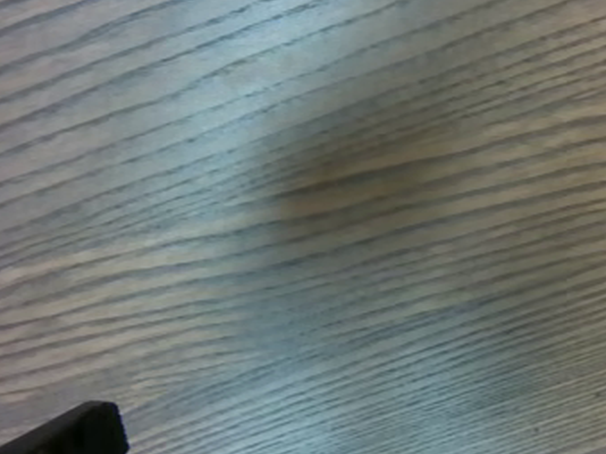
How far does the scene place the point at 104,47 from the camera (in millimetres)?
227

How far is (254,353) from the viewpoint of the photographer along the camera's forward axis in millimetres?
257

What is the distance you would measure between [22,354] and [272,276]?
110 mm

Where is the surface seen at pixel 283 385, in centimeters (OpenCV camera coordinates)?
(-0.8, 7.0, 26.1)

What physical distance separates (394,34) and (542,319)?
0.456 ft

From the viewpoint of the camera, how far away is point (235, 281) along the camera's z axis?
9.81 inches

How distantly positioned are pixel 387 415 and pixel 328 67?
156mm

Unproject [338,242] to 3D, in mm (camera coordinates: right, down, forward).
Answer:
(16, 6, 243)

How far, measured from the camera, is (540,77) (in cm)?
22.1

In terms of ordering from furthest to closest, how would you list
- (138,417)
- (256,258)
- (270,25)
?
(138,417) > (256,258) > (270,25)

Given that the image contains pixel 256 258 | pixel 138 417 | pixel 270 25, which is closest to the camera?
pixel 270 25

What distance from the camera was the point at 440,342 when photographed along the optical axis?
0.253 metres

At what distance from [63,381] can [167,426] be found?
47 millimetres

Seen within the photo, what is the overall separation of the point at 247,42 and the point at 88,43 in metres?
0.058

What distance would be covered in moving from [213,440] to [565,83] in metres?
0.217

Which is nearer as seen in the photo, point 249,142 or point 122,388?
point 249,142

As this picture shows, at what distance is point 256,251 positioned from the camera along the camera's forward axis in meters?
0.245

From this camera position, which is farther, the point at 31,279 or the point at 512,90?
the point at 31,279

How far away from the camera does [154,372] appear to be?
0.262m

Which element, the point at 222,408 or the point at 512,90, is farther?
the point at 222,408

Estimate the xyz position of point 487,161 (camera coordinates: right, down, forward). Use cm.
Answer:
(7.6, -2.7, 23.0)

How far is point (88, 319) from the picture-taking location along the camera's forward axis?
0.840 feet

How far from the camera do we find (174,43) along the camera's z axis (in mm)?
225
